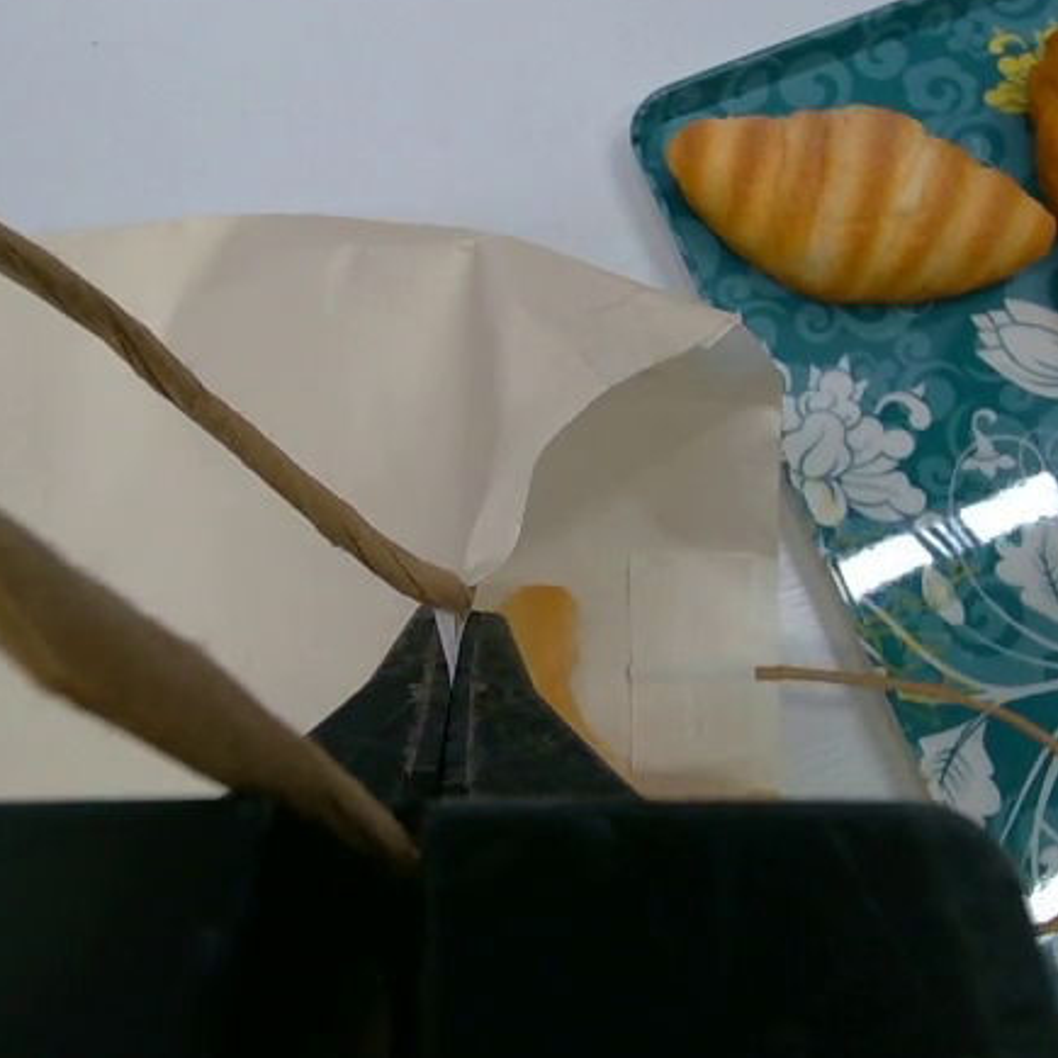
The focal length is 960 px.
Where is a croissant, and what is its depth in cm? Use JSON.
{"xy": [847, 203], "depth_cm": 33.0}
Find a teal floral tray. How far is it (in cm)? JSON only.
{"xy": [1025, 555], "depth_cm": 34.0}
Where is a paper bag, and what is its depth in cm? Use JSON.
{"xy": [404, 363], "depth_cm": 31.7}
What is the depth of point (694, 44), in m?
0.398
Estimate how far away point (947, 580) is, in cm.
34.0
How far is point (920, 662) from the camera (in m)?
0.334
